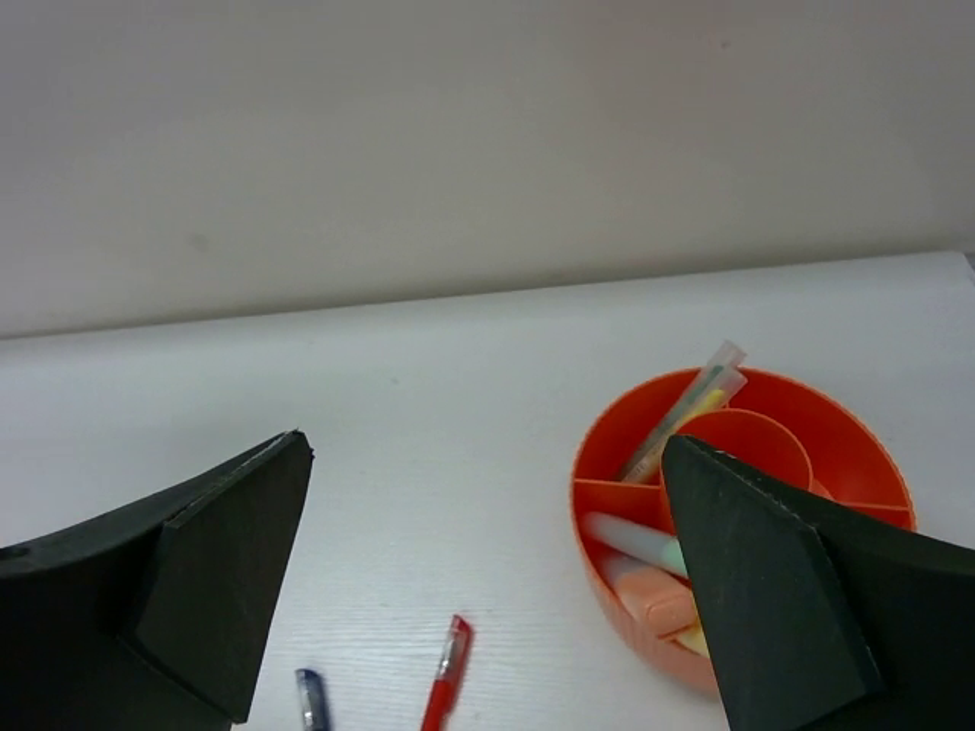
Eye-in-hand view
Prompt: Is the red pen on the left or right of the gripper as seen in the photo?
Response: left

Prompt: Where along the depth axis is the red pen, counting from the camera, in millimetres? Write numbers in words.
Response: three hundred thirty-five millimetres

